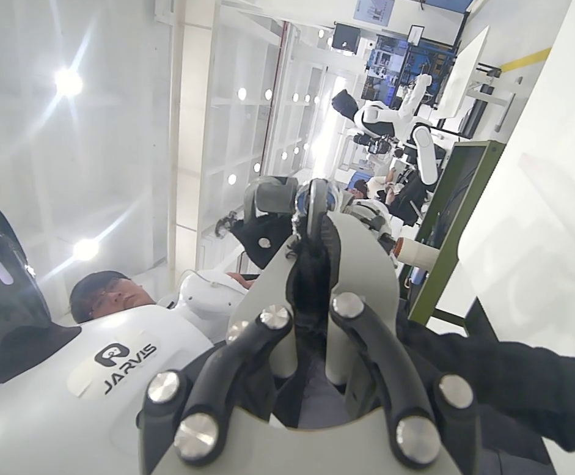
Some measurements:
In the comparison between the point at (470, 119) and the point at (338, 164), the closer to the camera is the point at (470, 119).
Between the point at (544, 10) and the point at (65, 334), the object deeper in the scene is the point at (544, 10).
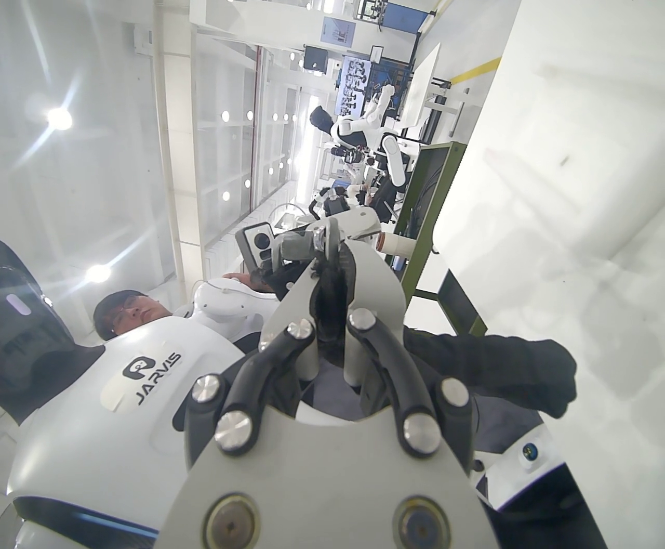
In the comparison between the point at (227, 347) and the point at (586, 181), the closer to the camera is the point at (586, 181).
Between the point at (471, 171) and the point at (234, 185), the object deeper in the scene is the point at (234, 185).
